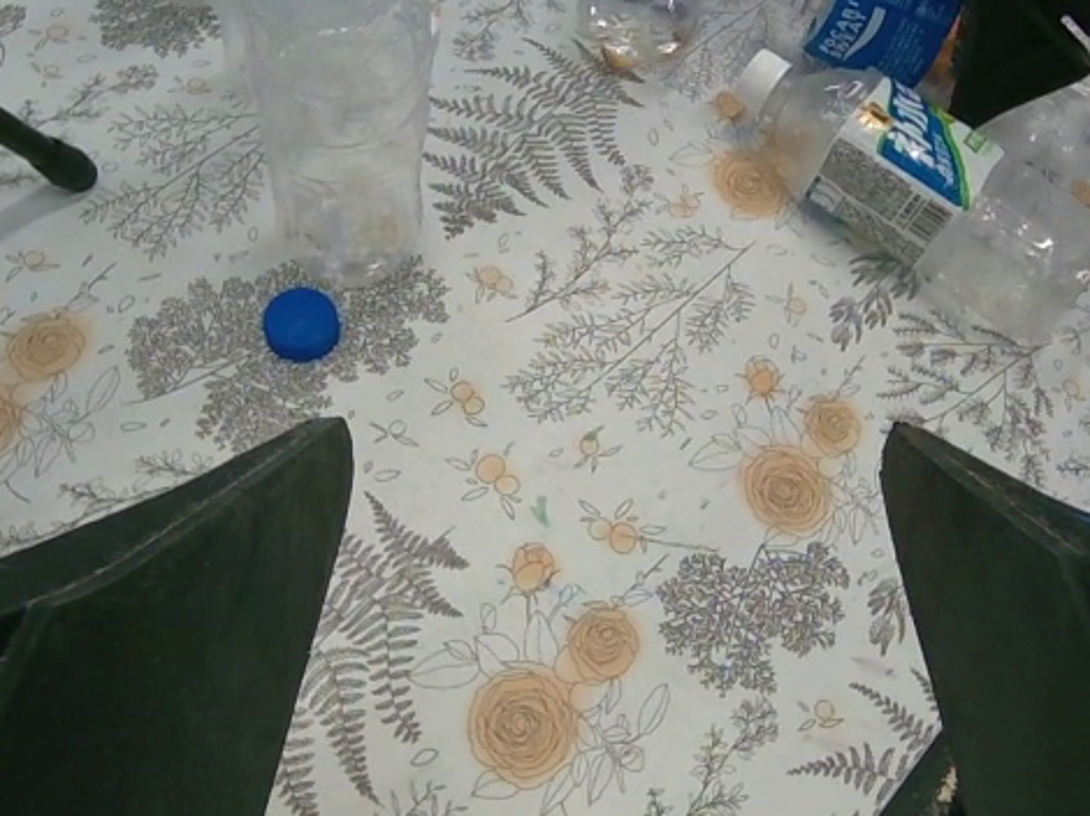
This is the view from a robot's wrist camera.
When shrinking the frame from the left edge only, which survives the crop longest, the blue cap near <302, 321> or the bottle near <641, 1>?
A: the blue cap B: the bottle
B
If a flashlight at the blue cap near <302, 321> were aimed straight at the white cap near <766, 70>, which way across the photo would its beam point, left or right?
A: left B: right
B
